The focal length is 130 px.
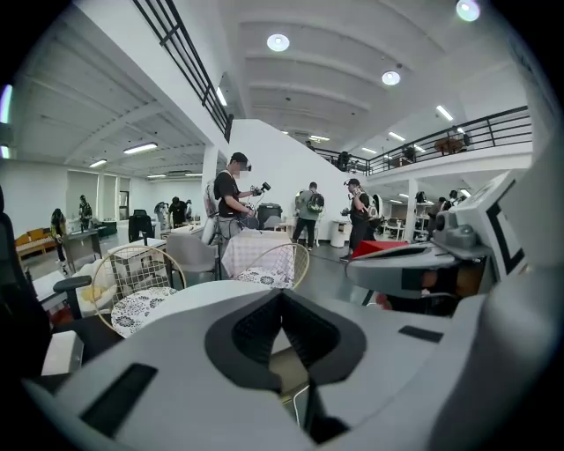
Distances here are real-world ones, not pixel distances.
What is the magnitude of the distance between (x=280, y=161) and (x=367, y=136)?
5.410 meters

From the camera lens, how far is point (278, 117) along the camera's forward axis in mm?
5885

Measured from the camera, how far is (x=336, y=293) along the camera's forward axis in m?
1.494

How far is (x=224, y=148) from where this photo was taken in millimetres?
3153

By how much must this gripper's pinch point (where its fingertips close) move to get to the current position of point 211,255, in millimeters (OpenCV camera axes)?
(-618, 226, 959)

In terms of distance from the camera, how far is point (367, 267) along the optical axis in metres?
0.099

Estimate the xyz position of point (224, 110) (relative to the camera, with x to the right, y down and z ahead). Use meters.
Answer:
(-1.636, -3.241, 2.929)

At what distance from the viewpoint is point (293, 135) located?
271.19 inches

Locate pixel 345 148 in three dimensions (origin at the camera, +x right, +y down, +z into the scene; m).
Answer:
(3.741, -4.490, 6.829)

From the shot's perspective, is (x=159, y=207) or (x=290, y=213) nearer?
(x=290, y=213)

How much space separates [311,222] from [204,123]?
10.420 ft

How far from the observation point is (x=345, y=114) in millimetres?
4909

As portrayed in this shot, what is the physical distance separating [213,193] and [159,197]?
245.40 inches

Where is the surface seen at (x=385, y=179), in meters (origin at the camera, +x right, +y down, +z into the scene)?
(3.934, -1.704, 4.160)

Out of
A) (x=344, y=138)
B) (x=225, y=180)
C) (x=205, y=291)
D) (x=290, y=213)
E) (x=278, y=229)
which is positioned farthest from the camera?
(x=344, y=138)

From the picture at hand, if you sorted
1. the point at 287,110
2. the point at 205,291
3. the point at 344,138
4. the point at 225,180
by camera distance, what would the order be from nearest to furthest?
the point at 205,291, the point at 225,180, the point at 287,110, the point at 344,138

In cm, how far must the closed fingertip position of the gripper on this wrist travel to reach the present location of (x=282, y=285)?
80.0

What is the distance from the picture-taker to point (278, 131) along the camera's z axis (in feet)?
11.424

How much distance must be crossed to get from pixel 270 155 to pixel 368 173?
484.1cm

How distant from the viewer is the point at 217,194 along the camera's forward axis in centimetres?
132.0

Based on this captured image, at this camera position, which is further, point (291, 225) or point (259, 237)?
point (291, 225)

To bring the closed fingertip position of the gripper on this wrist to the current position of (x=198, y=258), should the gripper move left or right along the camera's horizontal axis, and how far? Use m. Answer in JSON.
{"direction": "left", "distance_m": 0.689}

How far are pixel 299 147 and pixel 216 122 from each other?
2368 millimetres

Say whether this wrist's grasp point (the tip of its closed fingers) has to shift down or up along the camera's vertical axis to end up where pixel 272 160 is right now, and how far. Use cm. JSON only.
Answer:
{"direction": "up", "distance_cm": 185.1}

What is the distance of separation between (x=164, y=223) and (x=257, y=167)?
15.241 ft

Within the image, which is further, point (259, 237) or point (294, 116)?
point (294, 116)

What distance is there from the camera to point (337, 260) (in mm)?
2648
